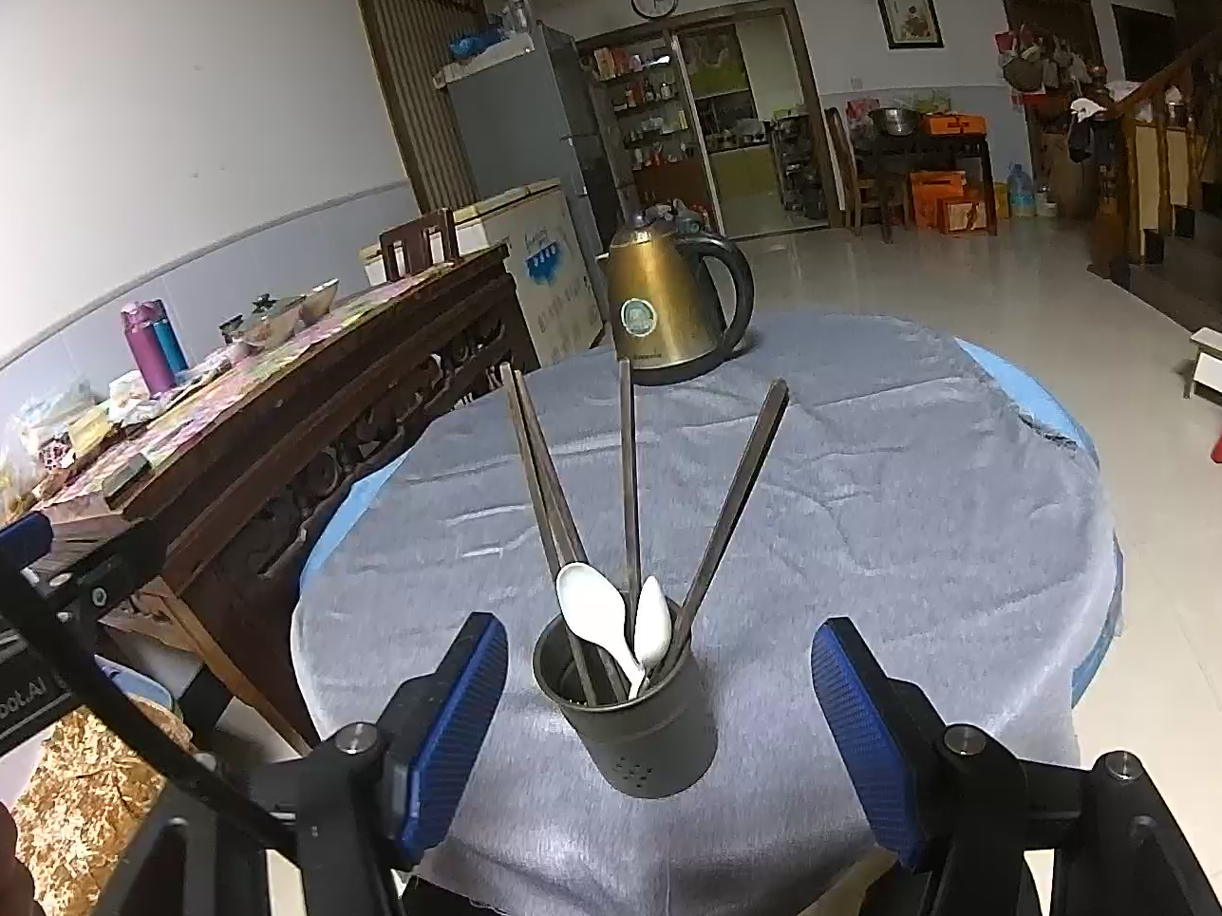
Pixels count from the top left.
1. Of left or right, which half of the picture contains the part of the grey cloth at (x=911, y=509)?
right
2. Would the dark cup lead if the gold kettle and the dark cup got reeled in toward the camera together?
yes
